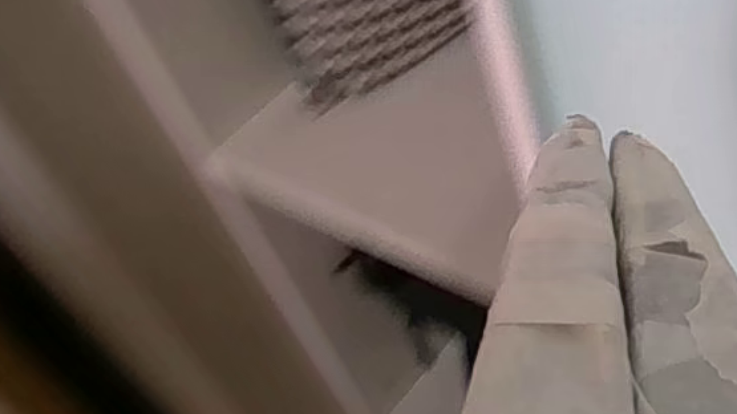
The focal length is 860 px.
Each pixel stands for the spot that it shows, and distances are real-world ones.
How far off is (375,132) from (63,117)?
227mm

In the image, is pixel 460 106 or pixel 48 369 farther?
pixel 48 369

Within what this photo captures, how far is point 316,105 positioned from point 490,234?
0.741ft

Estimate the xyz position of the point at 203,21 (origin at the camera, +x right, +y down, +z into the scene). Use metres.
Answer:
(-0.126, -0.146, 0.704)

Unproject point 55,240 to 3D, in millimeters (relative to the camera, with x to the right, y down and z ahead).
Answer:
(-253, 28, 760)

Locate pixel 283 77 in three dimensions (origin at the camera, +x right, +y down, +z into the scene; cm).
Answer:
(-7.1, -11.4, 77.4)

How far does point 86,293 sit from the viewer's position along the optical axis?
823mm

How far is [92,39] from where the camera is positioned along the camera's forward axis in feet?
2.19

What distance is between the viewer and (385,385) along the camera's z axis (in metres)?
1.02

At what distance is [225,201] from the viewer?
0.80 metres

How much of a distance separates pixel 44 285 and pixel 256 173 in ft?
0.91

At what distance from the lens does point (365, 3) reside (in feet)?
2.21

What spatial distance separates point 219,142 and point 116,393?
0.38 m

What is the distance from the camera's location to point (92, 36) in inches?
26.29

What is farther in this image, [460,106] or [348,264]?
[348,264]

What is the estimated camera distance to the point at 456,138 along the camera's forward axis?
0.65m

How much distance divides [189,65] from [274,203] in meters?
0.16

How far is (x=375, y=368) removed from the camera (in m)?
0.99

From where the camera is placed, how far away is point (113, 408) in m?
0.98

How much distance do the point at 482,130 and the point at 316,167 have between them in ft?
0.44
